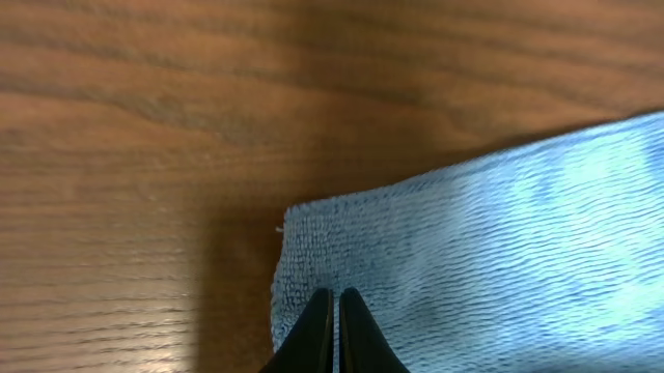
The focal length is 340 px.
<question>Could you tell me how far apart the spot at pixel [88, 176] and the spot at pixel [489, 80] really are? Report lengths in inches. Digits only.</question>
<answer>5</answer>
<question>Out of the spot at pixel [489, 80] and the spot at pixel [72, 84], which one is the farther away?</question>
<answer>spot at pixel [489, 80]</answer>
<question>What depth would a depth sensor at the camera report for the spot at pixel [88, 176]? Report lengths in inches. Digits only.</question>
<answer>4</answer>
